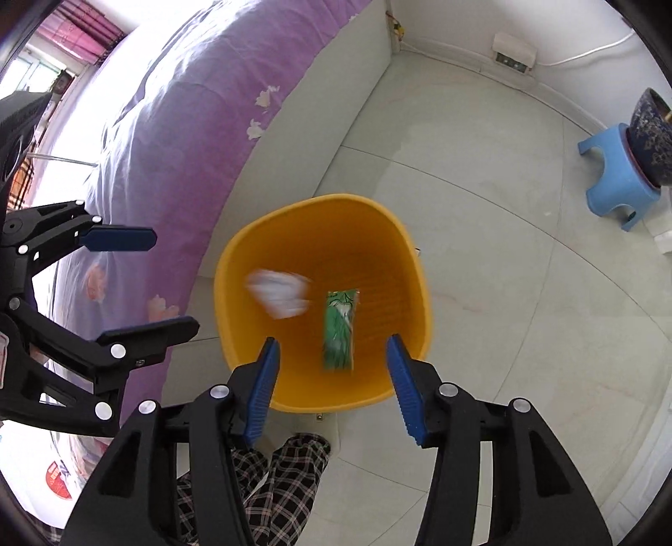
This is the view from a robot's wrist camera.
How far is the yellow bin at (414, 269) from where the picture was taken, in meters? The yellow bin at (414, 269) sits about 0.227 meters away.
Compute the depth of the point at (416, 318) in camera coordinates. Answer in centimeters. Its depth is about 26.6 centimeters.
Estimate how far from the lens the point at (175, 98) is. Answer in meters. Maybe 0.199 meters.
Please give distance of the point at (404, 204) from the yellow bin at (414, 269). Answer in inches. 16.8 inches
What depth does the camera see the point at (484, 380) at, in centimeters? It's roughly 51.1 centimeters from the lens.
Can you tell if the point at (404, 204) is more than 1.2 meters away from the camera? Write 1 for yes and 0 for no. 0
